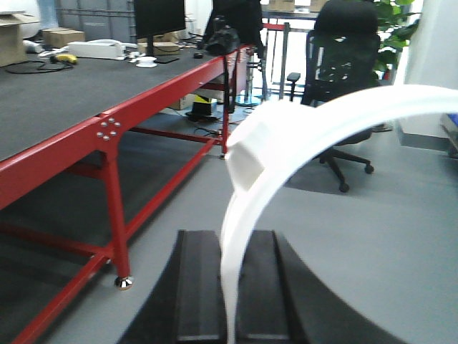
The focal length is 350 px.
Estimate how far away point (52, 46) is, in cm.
222.8
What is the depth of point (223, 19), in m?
2.369
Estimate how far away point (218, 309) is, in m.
0.080
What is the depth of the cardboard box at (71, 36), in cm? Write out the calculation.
True size: about 20.5 cm
Opposite edges: (50, 40), (83, 35)
Apparent size = sqrt((83 - 50)^2 + (40 - 35)^2) = 33 px
Distance from the camera = focal length * true size / apparent size = 350 * 20.5 / 33 = 217.4 cm
